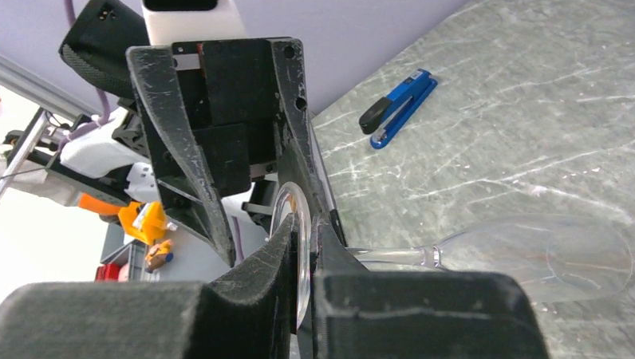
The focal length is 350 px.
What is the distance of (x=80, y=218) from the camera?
267.5cm

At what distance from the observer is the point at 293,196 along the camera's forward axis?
21.8 cm

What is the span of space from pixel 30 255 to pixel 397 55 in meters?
2.67

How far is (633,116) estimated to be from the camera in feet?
1.25

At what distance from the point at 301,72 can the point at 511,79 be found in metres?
0.42

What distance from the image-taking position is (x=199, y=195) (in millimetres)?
182

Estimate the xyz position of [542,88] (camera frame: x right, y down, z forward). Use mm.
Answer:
(307, -125, 464)

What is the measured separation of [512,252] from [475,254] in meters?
0.04

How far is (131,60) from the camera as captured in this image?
17.4 centimetres

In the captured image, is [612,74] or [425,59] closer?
[612,74]

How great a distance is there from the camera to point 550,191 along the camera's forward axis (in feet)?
1.31

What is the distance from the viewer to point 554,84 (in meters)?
0.46

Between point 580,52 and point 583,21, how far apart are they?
0.183ft

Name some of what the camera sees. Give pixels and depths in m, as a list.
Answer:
- blue stapler (397, 108): 0.570 m
- table (537, 109): 0.454 m

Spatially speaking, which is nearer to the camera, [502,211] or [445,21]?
[502,211]

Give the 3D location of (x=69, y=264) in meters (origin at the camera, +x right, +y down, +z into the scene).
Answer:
(-1.713, 0.586, 2.390)

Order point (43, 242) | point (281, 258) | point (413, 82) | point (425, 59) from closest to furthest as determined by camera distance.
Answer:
point (281, 258), point (413, 82), point (425, 59), point (43, 242)

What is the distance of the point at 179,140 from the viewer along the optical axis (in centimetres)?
17.9
